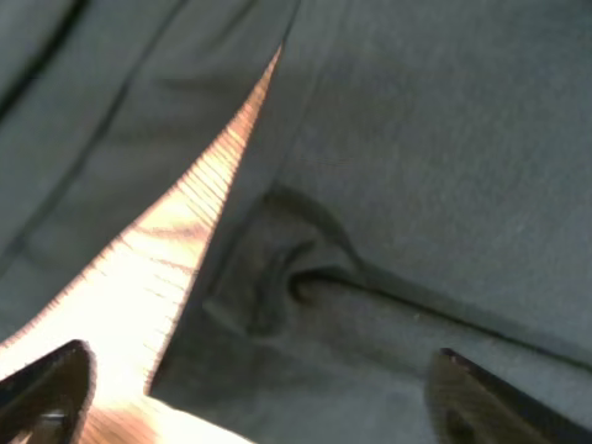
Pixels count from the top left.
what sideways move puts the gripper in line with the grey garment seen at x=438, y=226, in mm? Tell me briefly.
Close to 77mm to the right.
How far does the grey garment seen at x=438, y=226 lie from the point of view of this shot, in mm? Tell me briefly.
About 174mm.
